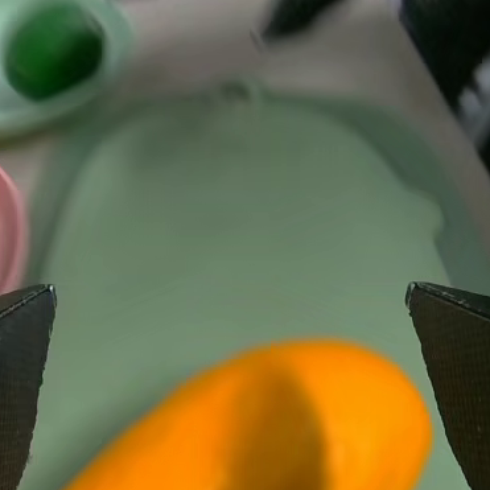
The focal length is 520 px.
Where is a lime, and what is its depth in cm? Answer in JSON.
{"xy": [56, 42], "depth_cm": 29.6}
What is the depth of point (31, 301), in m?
0.088
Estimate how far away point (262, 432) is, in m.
0.119
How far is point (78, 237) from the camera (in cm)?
23.8
